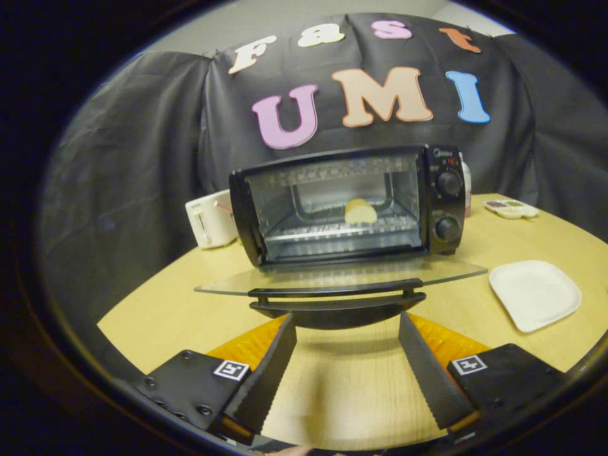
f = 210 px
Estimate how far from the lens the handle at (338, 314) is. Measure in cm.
Roughly 12.8 centimeters from the viewpoint.
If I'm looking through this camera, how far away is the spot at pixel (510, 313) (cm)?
11.5 centimeters.
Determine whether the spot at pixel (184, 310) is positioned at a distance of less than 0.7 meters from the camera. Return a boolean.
True
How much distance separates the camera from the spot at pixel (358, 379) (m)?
Estimated at 0.126 meters.
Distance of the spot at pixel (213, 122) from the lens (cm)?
Looks like 83.2 centimeters.
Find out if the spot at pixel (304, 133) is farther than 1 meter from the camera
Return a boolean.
False
